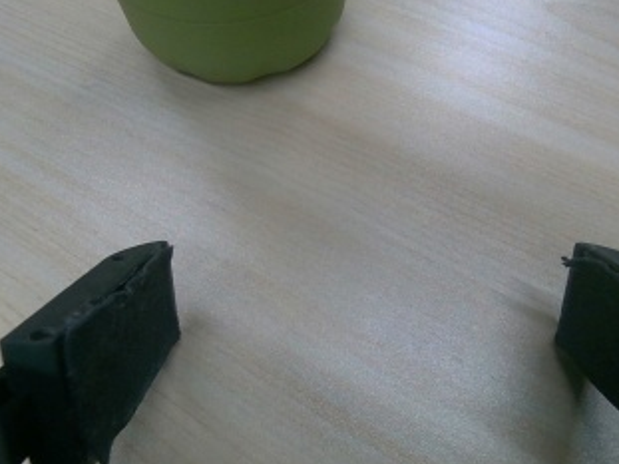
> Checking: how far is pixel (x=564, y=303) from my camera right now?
8.3 centimetres.
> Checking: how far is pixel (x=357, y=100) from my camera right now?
13.4 centimetres.
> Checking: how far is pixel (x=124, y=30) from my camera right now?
15.3 centimetres.
